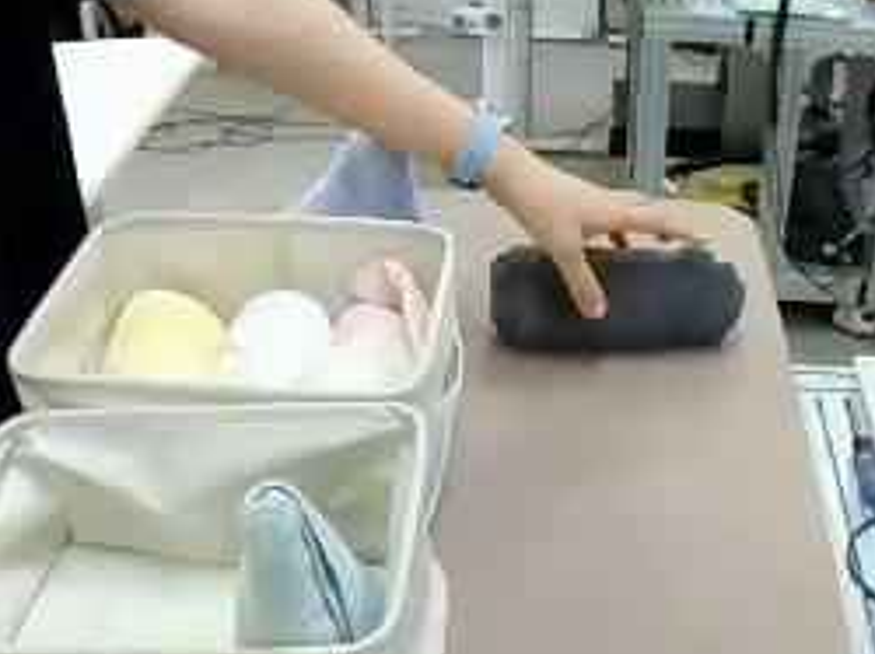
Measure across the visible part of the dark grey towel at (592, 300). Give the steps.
True span ≈ 21.0 cm
Edge pixels: (491, 300), (743, 300)
Span in the image = 743 - 491 = 252 px
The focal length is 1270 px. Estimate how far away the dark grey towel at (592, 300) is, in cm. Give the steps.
Depth = focal length * true span / span in the image = 1270 * 21.0 / 252 = 105.8 cm
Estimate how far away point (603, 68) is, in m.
3.903
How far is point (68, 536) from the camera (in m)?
0.853
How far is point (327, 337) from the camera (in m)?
0.956
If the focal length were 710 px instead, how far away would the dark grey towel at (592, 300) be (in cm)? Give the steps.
Depth = focal length * true span / span in the image = 710 * 21.0 / 252 = 59.2 cm
